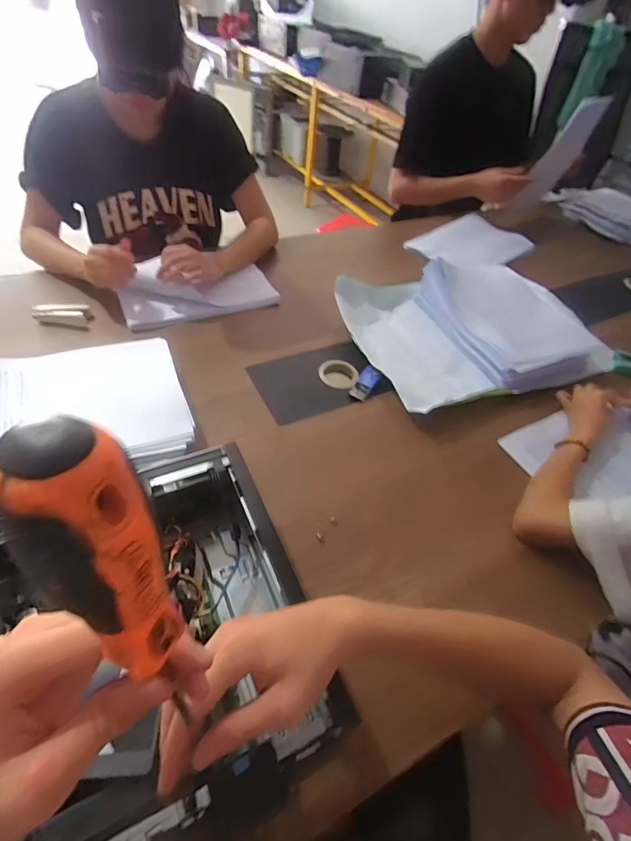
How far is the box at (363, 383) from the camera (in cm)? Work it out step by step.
Endpoints: (375, 368), (355, 400)
Real span ~ 6.6 cm
Apparent span = sqrt((375 - 355)**2 + (400 - 368)**2) = 38 px
Focal length ~ 420 px
Depth = focal length * real span / apparent span = 420 * 6.6 / 38 = 72.9 cm
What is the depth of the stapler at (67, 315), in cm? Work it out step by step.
Endpoints: (32, 315), (94, 317)
Real span ~ 11.1 cm
Apparent span = sqrt((94 - 32)**2 + (317 - 315)**2) = 62 px
Depth = focal length * real span / apparent span = 420 * 11.1 / 62 = 75.2 cm
